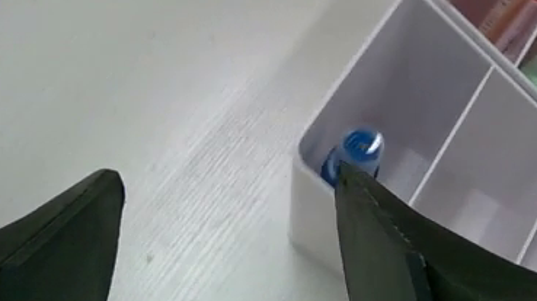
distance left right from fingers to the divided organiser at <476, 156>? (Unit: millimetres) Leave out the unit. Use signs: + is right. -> 124
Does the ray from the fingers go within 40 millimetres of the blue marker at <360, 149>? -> no
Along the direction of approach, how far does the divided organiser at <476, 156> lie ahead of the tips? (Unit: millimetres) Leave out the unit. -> 90
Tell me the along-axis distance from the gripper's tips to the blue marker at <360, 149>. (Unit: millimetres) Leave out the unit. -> 69
